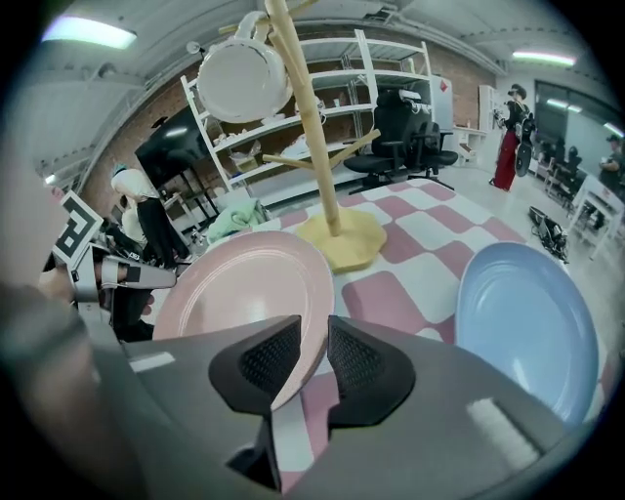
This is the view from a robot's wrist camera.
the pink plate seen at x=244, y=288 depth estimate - 19.9 cm
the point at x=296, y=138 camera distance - 188.3 cm
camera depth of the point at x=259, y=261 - 18.2 cm
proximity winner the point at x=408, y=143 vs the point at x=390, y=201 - The point at x=390, y=201
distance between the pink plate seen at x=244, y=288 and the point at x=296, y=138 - 234.0 cm
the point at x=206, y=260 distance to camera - 21.0 cm
